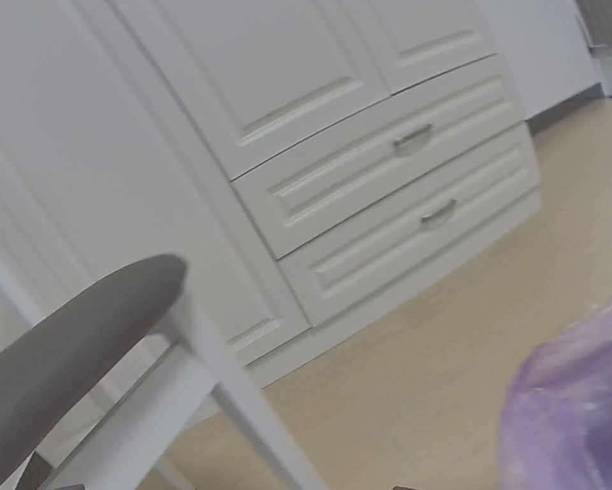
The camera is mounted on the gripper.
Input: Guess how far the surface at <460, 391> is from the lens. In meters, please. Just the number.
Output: 0.508
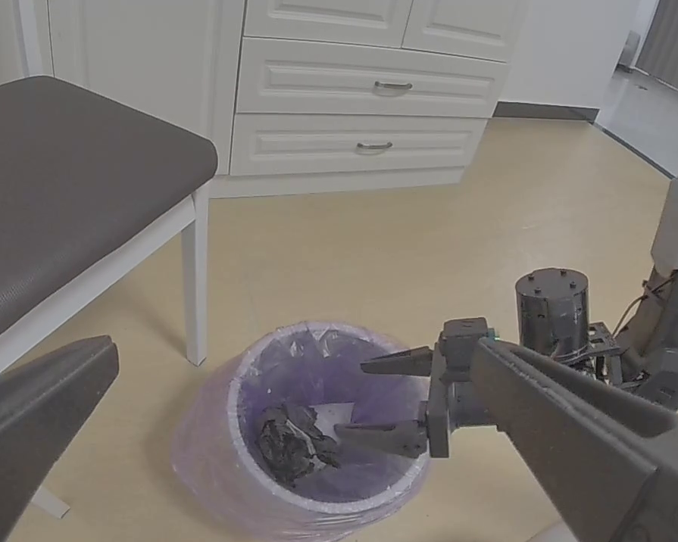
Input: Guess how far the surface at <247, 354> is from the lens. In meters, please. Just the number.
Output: 0.464
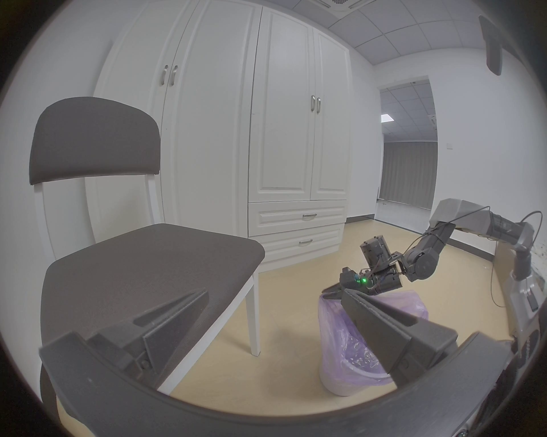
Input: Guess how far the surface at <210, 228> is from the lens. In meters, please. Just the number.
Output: 0.683
